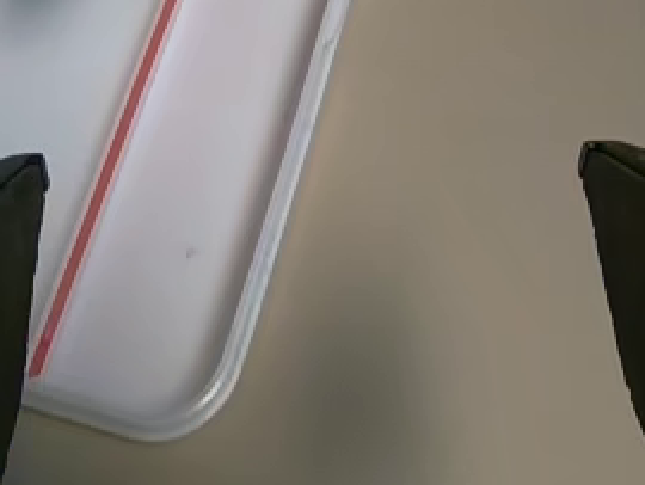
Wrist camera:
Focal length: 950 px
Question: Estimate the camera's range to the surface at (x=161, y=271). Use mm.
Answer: about 195mm

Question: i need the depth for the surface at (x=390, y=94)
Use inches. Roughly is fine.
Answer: about 9in

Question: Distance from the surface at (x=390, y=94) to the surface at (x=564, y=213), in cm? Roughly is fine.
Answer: about 5cm

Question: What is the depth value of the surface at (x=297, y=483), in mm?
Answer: about 190mm

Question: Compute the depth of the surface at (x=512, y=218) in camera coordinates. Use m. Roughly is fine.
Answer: about 0.21m

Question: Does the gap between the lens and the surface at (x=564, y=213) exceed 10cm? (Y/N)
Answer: Y

